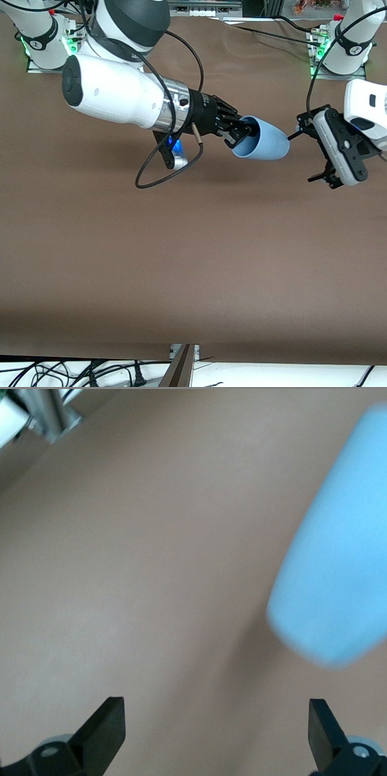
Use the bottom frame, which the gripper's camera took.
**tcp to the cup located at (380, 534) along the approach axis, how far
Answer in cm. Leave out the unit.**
2.7

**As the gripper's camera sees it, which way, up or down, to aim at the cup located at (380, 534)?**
up

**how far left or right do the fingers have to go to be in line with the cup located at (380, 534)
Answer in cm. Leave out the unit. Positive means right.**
9.4

